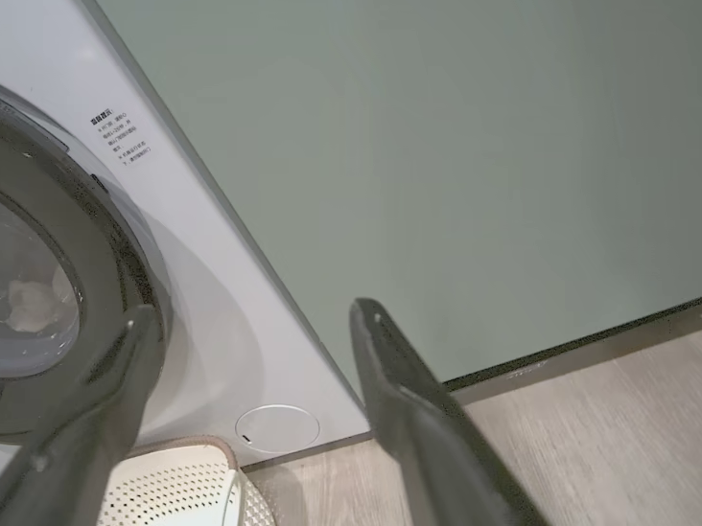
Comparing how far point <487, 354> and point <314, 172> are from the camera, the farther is point <487, 354>.
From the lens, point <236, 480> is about 501 millimeters away.
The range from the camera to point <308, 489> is 628 millimeters.
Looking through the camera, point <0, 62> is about 298 millimeters away.
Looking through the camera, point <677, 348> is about 619 millimeters away.
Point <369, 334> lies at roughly 96 millimeters from the camera.
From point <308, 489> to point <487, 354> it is 293 millimeters.
